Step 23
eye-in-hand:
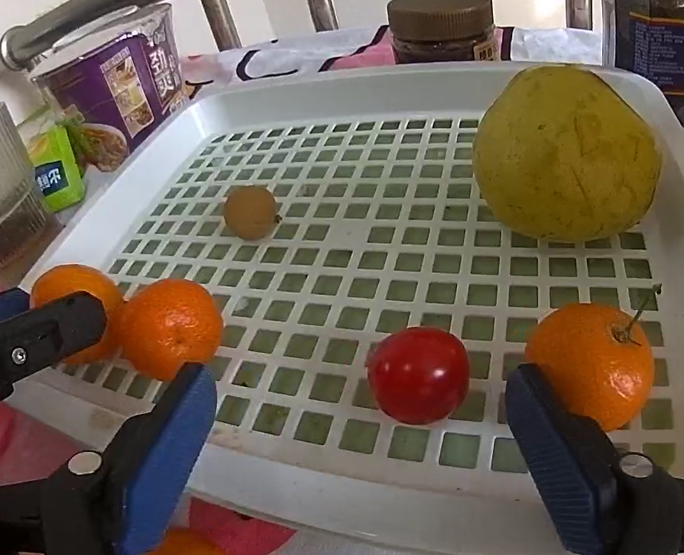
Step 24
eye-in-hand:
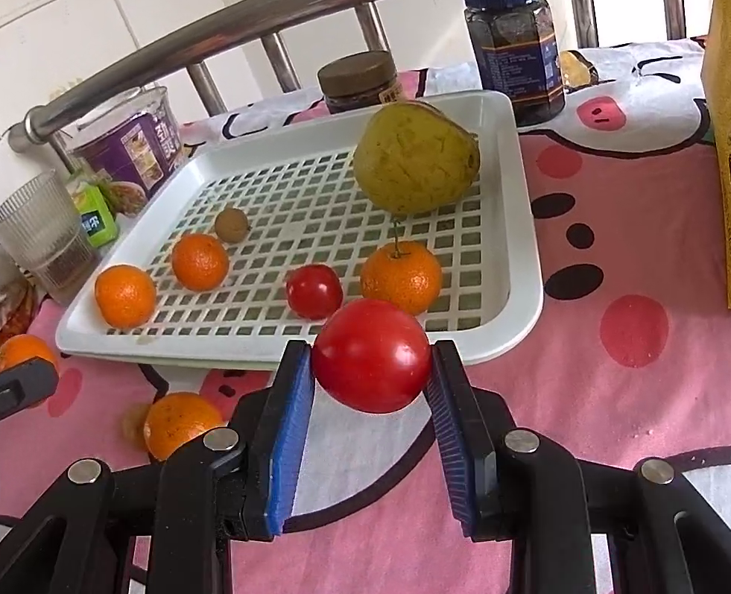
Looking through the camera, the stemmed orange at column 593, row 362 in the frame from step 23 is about 10.6 cm away.
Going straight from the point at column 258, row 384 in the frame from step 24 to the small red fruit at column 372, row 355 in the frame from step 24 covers 15.0 cm.
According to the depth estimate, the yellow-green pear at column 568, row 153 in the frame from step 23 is 13.3 cm from the camera.
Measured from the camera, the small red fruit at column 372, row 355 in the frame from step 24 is 10.7 cm away.
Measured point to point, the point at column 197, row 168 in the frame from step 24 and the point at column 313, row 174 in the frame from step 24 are 13.8 cm apart.
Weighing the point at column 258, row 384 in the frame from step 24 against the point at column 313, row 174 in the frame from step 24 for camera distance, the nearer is the point at column 258, row 384 in the frame from step 24.
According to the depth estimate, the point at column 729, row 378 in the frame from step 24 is 15.1 cm from the camera.
